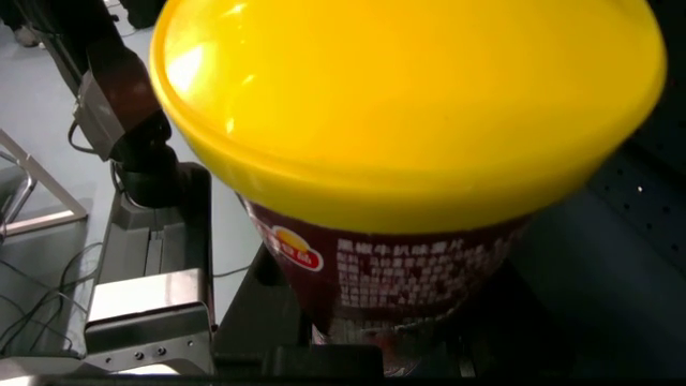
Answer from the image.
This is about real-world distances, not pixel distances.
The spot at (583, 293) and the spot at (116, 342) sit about 50.9 cm from each other.
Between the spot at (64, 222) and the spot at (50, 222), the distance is 5.6 cm.
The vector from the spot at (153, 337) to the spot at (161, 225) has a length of 15.7 cm.
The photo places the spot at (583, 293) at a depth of 29.1 cm.
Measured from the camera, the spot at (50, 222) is 161.3 cm away.
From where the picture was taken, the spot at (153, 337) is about 44.0 cm away.
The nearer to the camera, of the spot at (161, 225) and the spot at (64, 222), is the spot at (161, 225).
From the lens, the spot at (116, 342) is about 43.1 cm away.
